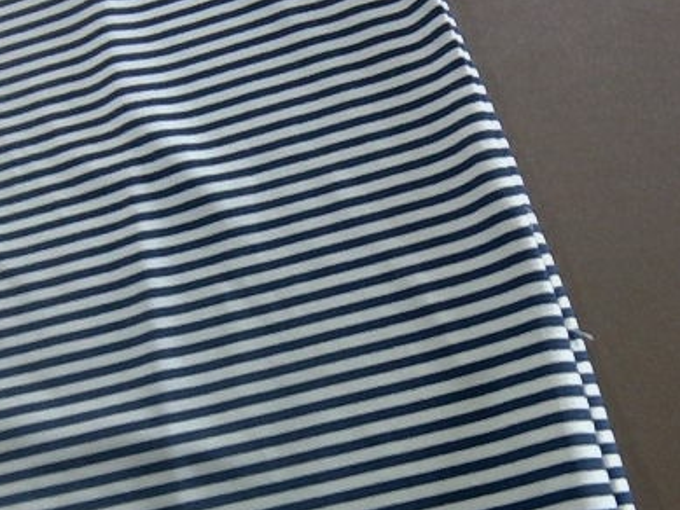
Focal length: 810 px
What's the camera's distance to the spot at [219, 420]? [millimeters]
Around 231 millimeters.

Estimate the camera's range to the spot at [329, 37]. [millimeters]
Around 261 millimeters.

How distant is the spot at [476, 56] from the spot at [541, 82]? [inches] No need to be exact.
Around 1 inch.

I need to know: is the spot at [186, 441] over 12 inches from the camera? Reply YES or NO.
NO.

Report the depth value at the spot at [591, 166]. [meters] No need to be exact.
Around 0.23 meters.

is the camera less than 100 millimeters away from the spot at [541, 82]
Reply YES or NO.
NO.

